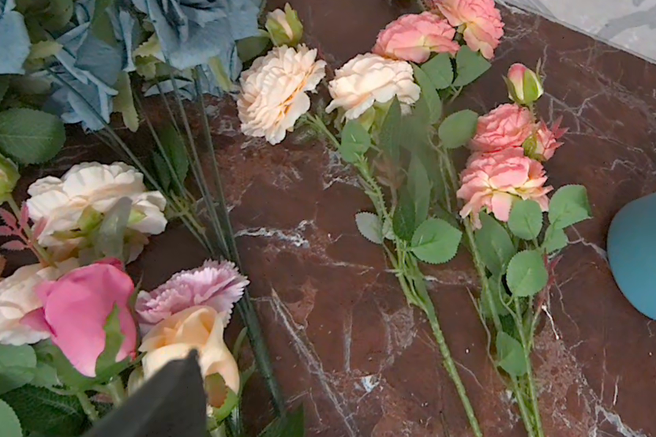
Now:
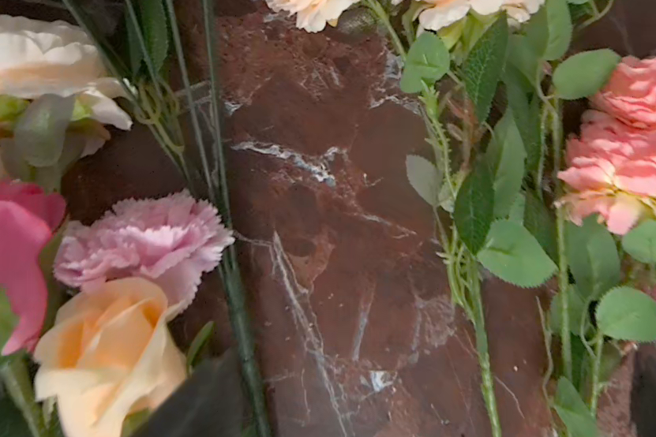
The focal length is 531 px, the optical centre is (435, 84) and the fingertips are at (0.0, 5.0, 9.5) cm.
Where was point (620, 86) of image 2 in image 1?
[481, 130]
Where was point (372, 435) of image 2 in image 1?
[373, 428]
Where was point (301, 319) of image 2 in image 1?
[302, 349]
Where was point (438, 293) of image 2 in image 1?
[398, 307]
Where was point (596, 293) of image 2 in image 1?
[503, 269]
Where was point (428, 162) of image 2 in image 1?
[371, 214]
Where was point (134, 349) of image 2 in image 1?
[203, 337]
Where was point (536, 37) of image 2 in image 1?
[422, 114]
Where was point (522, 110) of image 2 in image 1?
[424, 156]
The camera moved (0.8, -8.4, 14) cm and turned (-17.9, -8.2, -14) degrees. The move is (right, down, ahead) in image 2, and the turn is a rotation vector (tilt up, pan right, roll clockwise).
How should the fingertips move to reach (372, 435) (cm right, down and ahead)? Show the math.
Same point in image 1: (373, 428)
Lens distortion: small
Without the rotation = (373, 428) rotated by (17.9, 8.2, 14) degrees = (401, 213)
Parallax in y = 213 - 435 = -222 px
Pixels from centre = 213 - 84 = 129 px
Depth = (focal length · move down - pixels from centre · move ahead) / parallax = (531 · (-8.4) - 129 · 14) / (-222) = (-4460.4 - 1806) / (-222) = -6266.4 / (-222) = 28.2 cm
Right of the camera ≈ -3.3 cm
Down from the camera ≈ 17.5 cm
From the fingertips = (right, down, depth) - fingertips = (-3.3, 17.5, 28.2) - (0.0, 5.0, 9.5) = (-3.3, 12.5, 18.7) cm
Between the fingers? no
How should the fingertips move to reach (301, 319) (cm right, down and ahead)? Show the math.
Same point in image 1: (302, 349)
Lens distortion: small
Without the rotation = (302, 349) rotated by (17.9, 8.2, 14) degrees = (354, 136)
Parallax in y = 136 - 319 = -183 px
Pixels from centre = 136 - 84 = 52 px
Depth = (focal length · move down - pixels from centre · move ahead) / parallax = (531 · (-8.4) - 52 · 14) / (-183) = (-4460.4 - 728) / (-183) = -5188.4 / (-183) = 28.4 cm
Right of the camera ≈ -7.2 cm
Down from the camera ≈ 11.8 cm
From the fingertips = (right, down, depth) - fingertips = (-7.2, 11.8, 28.4) - (0.0, 5.0, 9.5) = (-7.2, 6.8, 18.9) cm
Between the fingers? no
